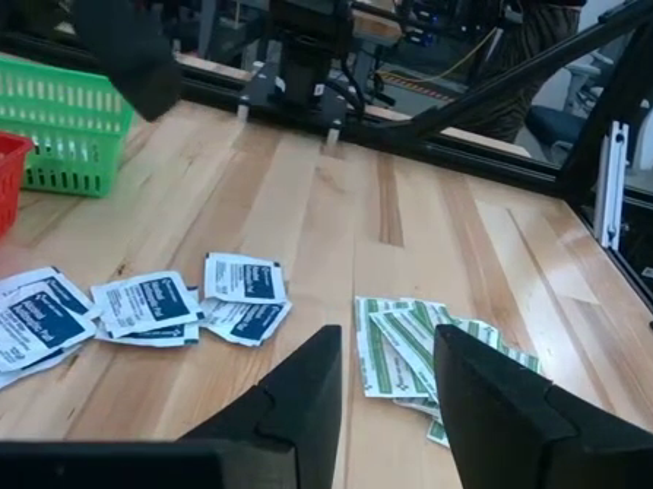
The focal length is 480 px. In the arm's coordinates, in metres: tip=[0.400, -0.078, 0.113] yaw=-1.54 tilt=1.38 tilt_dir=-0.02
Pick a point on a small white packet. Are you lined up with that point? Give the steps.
Small white packet: at (243, 278)
Spot straight below the gripper: below the picture
Gap right in the picture ~ -0.057 m
Gap up in the picture ~ 0.175 m
Picture right, in the arm's axes = (cos(yaw), sin(yaw)) = (cos(-1.54), sin(-1.54)) = (0.031, -1.000)
Picture up, in the arm's axes = (-sin(yaw), cos(yaw)) = (1.000, 0.031)
Move = gap right * picture right + gap up * picture up = -0.057 * (0.031, -1.000) + 0.175 * (1.000, 0.031) = (0.173, 0.062) m
Target = tip + move = (0.400, -0.078) + (0.173, 0.062) = (0.573, -0.016) m
Length of the move = sqrt(0.173**2 + 0.062**2) = 0.184 m
Lined up (within 0.02 m)? 0.184 >= 0.02, so no
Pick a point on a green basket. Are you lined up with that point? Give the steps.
Green basket: at (60, 107)
Spot straight below the gripper: below the picture
Gap right in the picture ~ -0.237 m
Gap up in the picture ~ 0.311 m
Picture right, in the arm's axes = (cos(yaw), sin(yaw)) = (cos(-1.54), sin(-1.54)) = (0.031, -1.000)
Picture up, in the arm's axes = (-sin(yaw), cos(yaw)) = (1.000, 0.031)
Move = gap right * picture right + gap up * picture up = -0.237 * (0.031, -1.000) + 0.311 * (1.000, 0.031) = (0.304, 0.247) m
Target = tip + move = (0.400, -0.078) + (0.304, 0.247) = (0.704, 0.169) m
Length of the move = sqrt(0.304**2 + 0.247**2) = 0.392 m
Lined up (within 0.02 m)? 0.392 >= 0.02, so no
